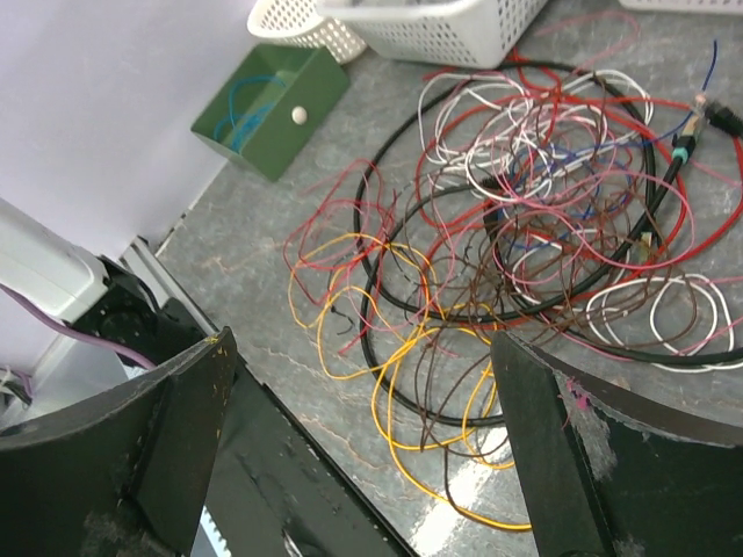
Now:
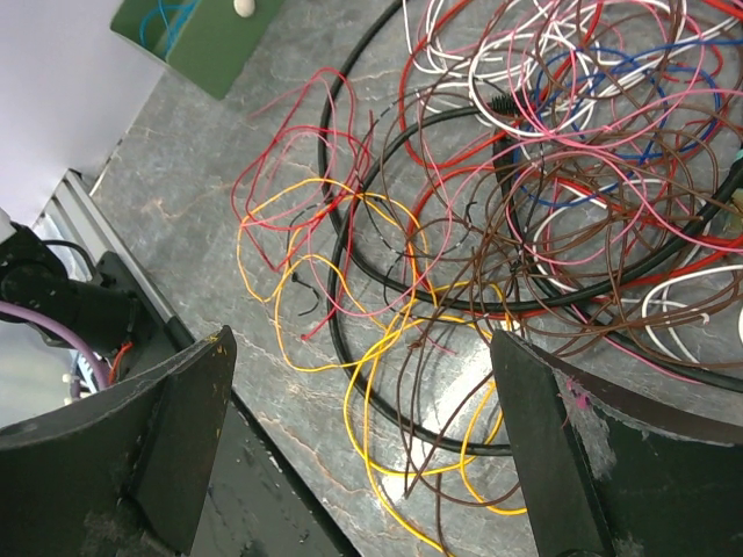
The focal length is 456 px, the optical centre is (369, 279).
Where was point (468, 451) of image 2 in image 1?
[468, 425]
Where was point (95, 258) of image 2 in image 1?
[160, 303]
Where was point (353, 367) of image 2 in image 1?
[379, 370]
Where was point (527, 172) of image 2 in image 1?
[507, 226]
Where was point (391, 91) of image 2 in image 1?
[409, 175]
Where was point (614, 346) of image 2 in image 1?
[570, 339]
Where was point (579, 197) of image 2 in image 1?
[544, 243]
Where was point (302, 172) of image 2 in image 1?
[340, 232]
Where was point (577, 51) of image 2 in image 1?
[538, 149]
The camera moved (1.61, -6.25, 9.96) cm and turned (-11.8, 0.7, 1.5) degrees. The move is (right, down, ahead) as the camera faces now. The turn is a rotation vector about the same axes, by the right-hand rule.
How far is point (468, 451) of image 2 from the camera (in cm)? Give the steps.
In image 1: (468, 425)
Lens distortion: small
Corrected for the turn = (468, 425) rotated by (11.8, -0.7, -1.5) degrees = (461, 324)
Parallax in y = 324 - 451 = -127 px
Pixels from centre = 324 - 279 = 45 px
Depth = (focal length * move down - pixels from centre * move ahead) / parallax = (456 * (-6.25) - 45 * 9.96) / (-127) = (-2850 - 448.2) / (-127) = -3298.2 / (-127) = 26.0 cm
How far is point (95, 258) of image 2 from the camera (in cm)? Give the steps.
In image 1: (160, 303)
Lens distortion: small
Corrected for the turn = (160, 303) rotated by (11.8, -0.7, -1.5) degrees = (151, 214)
Parallax in x = 151 - 95 = 56 px
Pixels from centre = 151 - 369 = -218 px
Depth = (focal length * move right - pixels from centre * move ahead) / parallax = (456 * 1.61 - (-218) * 9.96) / 56 = (734.16 - (-2171.28)) / 56 = 2905.44 / 56 = 51.9 cm
